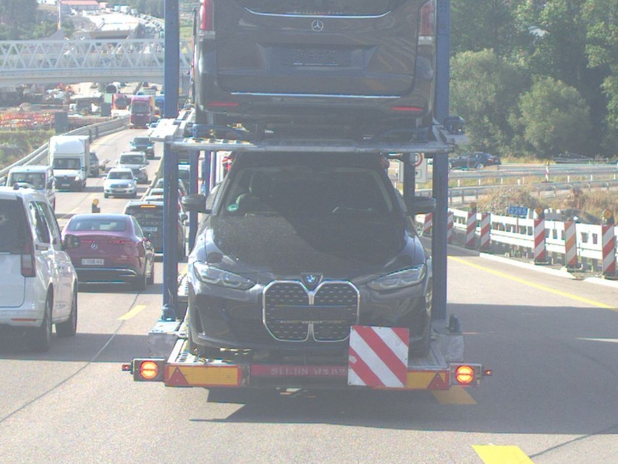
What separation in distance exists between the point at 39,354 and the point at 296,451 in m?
9.01

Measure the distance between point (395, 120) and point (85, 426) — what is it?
357 centimetres

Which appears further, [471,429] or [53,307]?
[53,307]

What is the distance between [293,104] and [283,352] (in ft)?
7.18

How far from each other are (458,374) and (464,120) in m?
3.97

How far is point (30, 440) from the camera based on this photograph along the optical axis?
13.5 meters

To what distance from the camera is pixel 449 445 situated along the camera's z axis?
13.5 metres

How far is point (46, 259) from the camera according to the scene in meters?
21.8

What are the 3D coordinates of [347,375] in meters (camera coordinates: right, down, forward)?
(0.28, 1.03, 14.90)

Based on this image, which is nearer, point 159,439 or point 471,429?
point 159,439

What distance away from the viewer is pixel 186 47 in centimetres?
1815

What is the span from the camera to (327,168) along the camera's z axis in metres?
16.5

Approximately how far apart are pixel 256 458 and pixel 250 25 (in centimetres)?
392

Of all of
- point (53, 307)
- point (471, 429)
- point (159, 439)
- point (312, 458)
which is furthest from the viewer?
point (53, 307)

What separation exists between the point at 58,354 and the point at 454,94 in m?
7.66

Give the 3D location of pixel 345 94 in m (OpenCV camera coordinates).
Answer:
(0.27, -1.01, 15.30)

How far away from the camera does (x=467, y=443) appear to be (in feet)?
46.2

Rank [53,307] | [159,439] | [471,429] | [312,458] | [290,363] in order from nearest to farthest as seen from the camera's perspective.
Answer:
[312,458] → [159,439] → [471,429] → [290,363] → [53,307]

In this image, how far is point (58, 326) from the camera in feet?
72.3

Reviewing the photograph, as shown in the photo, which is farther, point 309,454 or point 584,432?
point 584,432

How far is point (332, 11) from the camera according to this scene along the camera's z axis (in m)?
15.2

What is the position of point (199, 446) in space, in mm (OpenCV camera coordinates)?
(-704, 1367, 13213)

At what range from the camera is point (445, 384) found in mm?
14817
